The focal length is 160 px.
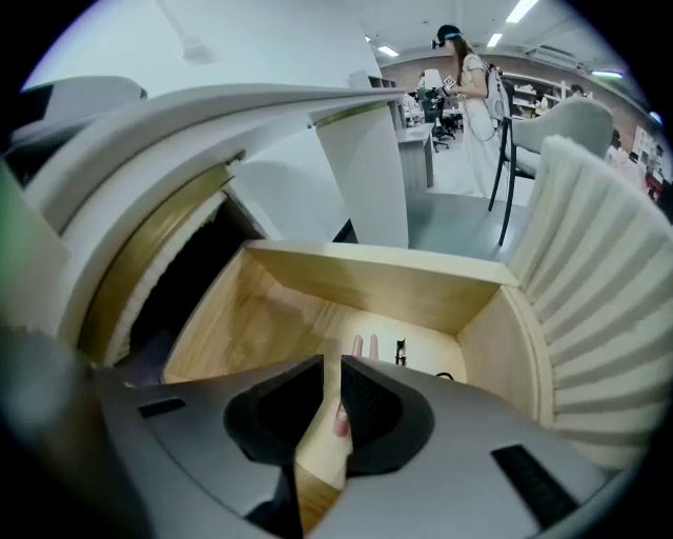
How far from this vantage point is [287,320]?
22.0cm

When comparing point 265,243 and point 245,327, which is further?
point 245,327

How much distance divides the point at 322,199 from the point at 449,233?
78.3 centimetres

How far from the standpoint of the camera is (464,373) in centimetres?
10.7

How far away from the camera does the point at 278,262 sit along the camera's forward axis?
0.605 feet

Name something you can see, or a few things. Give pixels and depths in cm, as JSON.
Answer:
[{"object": "open drawer", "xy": [368, 279], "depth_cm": 12.4}]

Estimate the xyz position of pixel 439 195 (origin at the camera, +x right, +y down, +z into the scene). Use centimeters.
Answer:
(87.5, -66.9, 109.3)

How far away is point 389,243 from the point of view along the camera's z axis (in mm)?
752

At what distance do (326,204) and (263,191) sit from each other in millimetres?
398

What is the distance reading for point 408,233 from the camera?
0.951m

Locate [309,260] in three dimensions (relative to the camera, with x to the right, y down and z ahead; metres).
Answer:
(-0.021, -0.014, 0.143)

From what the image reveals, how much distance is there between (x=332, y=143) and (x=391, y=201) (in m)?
0.318

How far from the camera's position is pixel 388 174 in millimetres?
514

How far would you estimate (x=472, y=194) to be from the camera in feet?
3.829

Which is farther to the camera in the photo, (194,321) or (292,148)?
(292,148)

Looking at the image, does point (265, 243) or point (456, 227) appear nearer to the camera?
point (265, 243)

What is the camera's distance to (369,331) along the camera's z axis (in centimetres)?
17.3

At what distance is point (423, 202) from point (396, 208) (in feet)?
2.319
